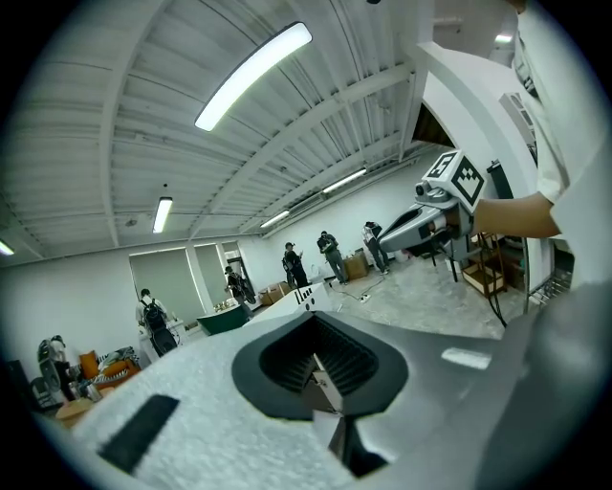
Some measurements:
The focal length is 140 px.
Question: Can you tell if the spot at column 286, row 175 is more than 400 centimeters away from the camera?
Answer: no

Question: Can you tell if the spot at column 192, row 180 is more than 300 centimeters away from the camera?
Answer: no

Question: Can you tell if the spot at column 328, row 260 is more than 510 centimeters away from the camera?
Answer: no

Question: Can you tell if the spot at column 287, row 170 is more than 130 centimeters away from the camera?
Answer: yes

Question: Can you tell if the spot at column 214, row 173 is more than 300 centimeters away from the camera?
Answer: no

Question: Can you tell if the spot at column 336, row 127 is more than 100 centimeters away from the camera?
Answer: yes

